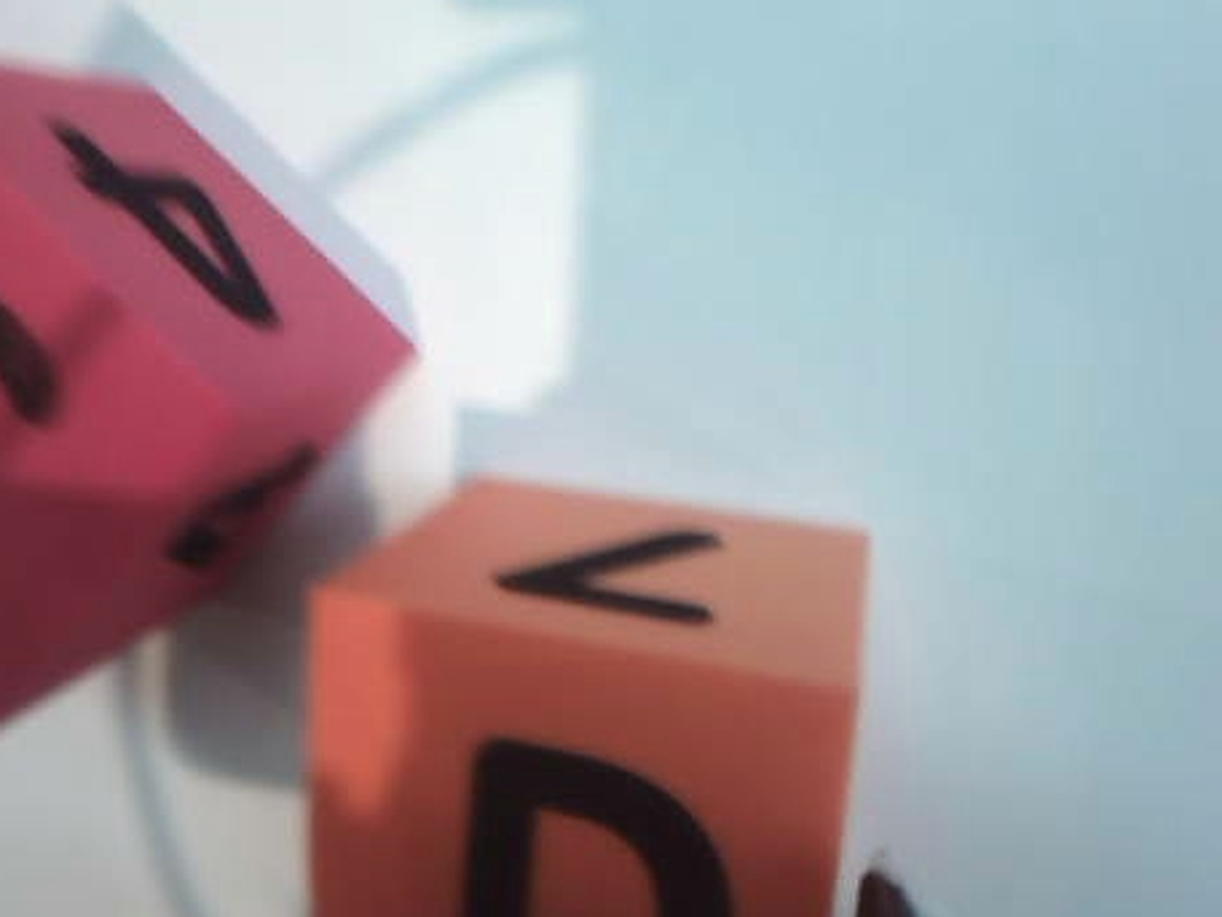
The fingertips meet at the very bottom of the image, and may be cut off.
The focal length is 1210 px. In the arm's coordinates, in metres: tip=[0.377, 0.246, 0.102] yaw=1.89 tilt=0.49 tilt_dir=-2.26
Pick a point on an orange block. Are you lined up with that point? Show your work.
Orange block: at (585, 698)
Going straight down, the gripper lands at: (466, 810)
Offset right in the picture ≈ 0.010 m
Offset up in the picture ≈ 0.012 m
Picture right, in the arm's axes = (cos(yaw), sin(yaw)) = (cos(1.89), sin(1.89)) = (-0.314, 0.949)
Picture up, in the arm's axes = (-sin(yaw), cos(yaw)) = (-0.949, -0.314)
Move = offset right * picture right + offset up * picture up = 0.010 * (-0.314, 0.949) + 0.012 * (-0.949, -0.314) = (-0.015, 0.006) m
Goal = tip + move = (0.377, 0.246) + (-0.015, 0.006) = (0.362, 0.252) m
Length of the move = sqrt((-0.015)^2 + 0.006^2) = 0.016 m
Lined up (within 0.02 m)? 0.016 < 0.02, so yes
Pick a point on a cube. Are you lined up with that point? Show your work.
Cube: at (30, 363)
Going straight down, the gripper lands at: (466, 810)
Offset right in the picture ≈ -0.045 m
Offset up in the picture ≈ 0.039 m
Picture right, in the arm's axes = (cos(yaw), sin(yaw)) = (cos(1.89), sin(1.89)) = (-0.314, 0.949)
Picture up, in the arm's axes = (-sin(yaw), cos(yaw)) = (-0.949, -0.314)
Move = offset right * picture right + offset up * picture up = -0.045 * (-0.314, 0.949) + 0.039 * (-0.949, -0.314) = (-0.023, -0.055) m
Goal = tip + move = (0.377, 0.246) + (-0.023, -0.055) = (0.354, 0.191) m
Length of the move = sqrt((-0.023)^2 + (-0.055)^2) = 0.060 m
Lined up (within 0.02 m)? 0.060 >= 0.02, so no
